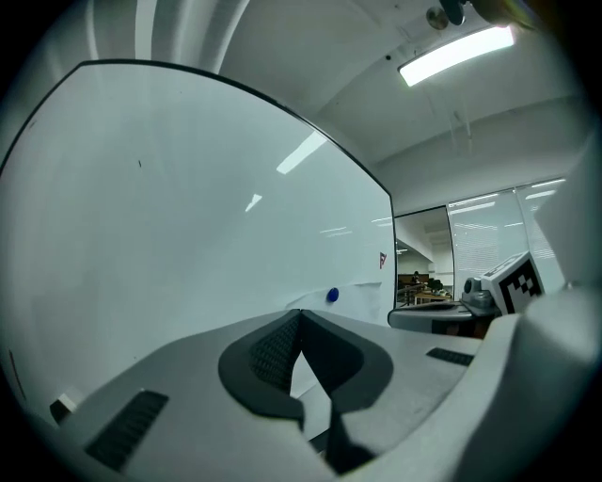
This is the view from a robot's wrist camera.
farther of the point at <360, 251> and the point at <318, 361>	the point at <360, 251>
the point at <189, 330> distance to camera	5 inches
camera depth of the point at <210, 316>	6 inches
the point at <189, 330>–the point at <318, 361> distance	6 inches
